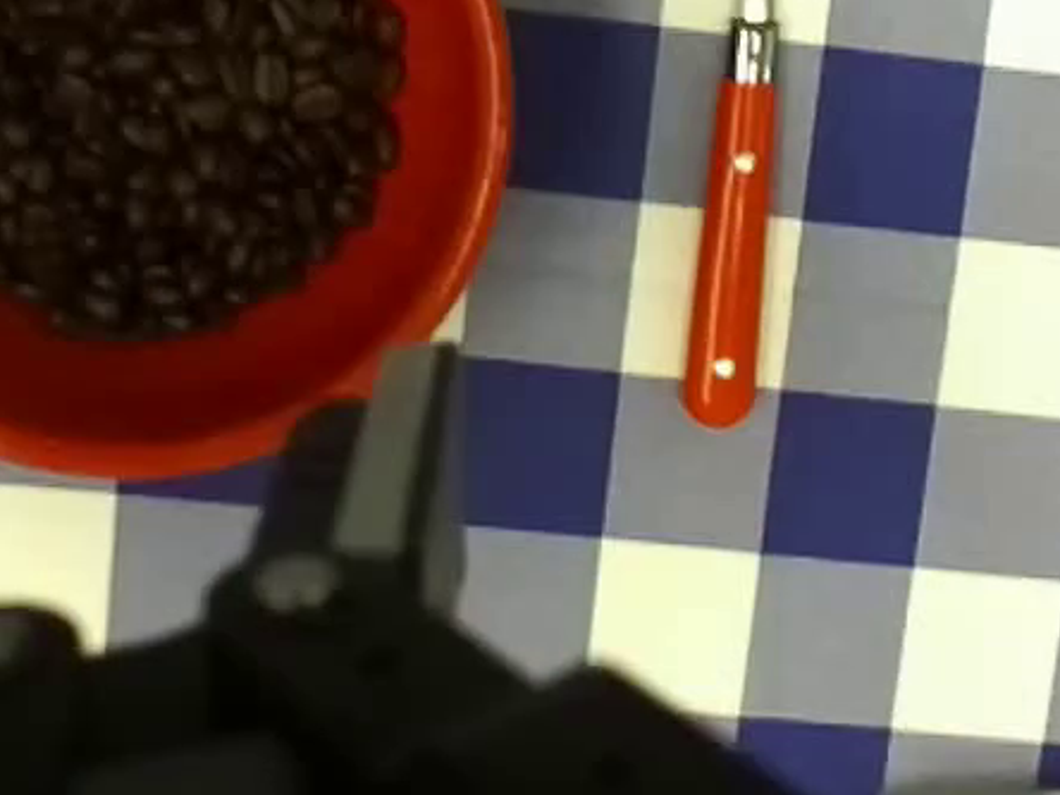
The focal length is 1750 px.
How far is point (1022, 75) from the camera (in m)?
0.430
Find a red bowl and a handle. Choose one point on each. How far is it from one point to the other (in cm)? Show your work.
Red bowl: pixel (173, 407), depth ≈ 39.2 cm
Handle: pixel (734, 239), depth ≈ 41.9 cm
Difference across the image ≈ 13.3 cm
Depth difference = 41.9 − 39.2 = 2.7 cm
Total distance = √(difference across the image² + depth difference²) = √(13.3² + 2.7²) = 13.6 cm
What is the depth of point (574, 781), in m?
0.089
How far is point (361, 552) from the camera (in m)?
0.118
